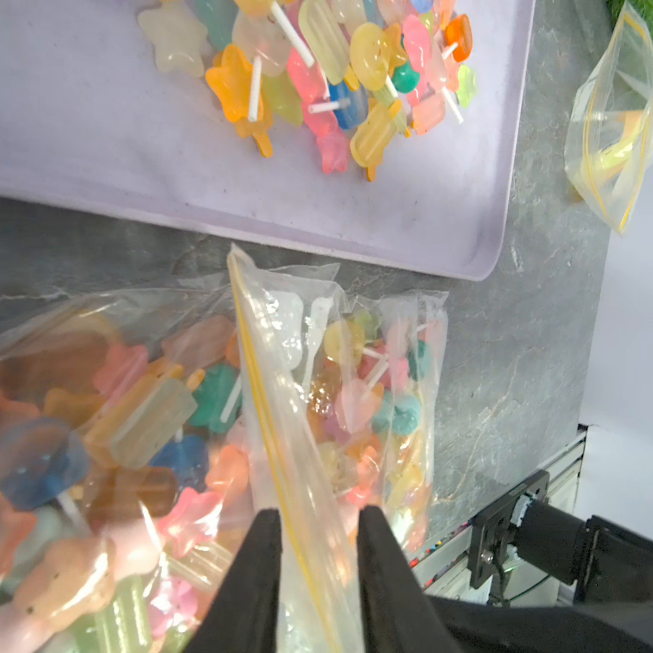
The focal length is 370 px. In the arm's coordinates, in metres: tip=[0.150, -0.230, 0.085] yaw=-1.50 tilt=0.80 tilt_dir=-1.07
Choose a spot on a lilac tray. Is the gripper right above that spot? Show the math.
Lilac tray: pixel (14, 98)
Spot straight below the gripper: (222, 461)
Gap right in the image ≈ -0.044 m
Gap up in the image ≈ 0.103 m
Image right, in the arm's axes = (cos(yaw), sin(yaw)) = (cos(-1.50), sin(-1.50)) = (0.071, -0.997)
Image up, in the arm's axes = (-sin(yaw), cos(yaw)) = (0.997, 0.071)
Move = gap right * image right + gap up * image up = -0.044 * (0.071, -0.997) + 0.103 * (0.997, 0.071) = (0.100, 0.051) m
Target = tip + move = (0.150, -0.230) + (0.100, 0.051) = (0.250, -0.179) m
Distance to move = sqrt(0.100^2 + 0.051^2) = 0.112 m
Lined up (within 0.02 m)? 0.112 >= 0.02, so no
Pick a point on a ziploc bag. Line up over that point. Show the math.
Ziploc bag: pixel (628, 123)
Spot straight below the gripper: (222, 461)
Gap right in the image ≈ 0.379 m
Gap up in the image ≈ 0.171 m
Image right, in the arm's axes = (cos(yaw), sin(yaw)) = (cos(-1.50), sin(-1.50)) = (0.071, -0.997)
Image up, in the arm's axes = (-sin(yaw), cos(yaw)) = (0.997, 0.071)
Move = gap right * image right + gap up * image up = 0.379 * (0.071, -0.997) + 0.171 * (0.997, 0.071) = (0.197, -0.366) m
Target = tip + move = (0.150, -0.230) + (0.197, -0.366) = (0.347, -0.596) m
Distance to move = sqrt(0.197^2 + (-0.366)^2) = 0.416 m
Lined up to begin with (within 0.02 m)? 0.416 >= 0.02, so no
